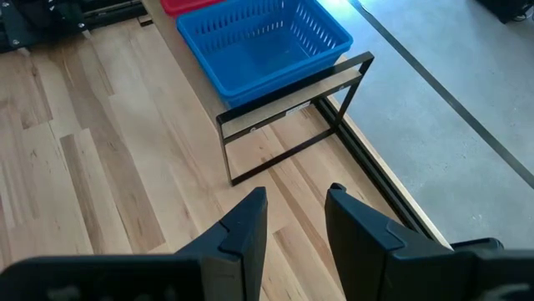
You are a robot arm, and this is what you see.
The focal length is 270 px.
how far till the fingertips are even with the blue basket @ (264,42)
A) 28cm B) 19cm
A) 28cm
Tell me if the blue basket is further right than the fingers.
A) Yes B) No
B) No
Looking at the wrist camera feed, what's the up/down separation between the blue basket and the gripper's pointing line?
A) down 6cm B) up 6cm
B) up 6cm
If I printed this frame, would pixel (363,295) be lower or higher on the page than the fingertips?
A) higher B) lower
B) lower
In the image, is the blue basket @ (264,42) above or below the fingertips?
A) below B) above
B) above
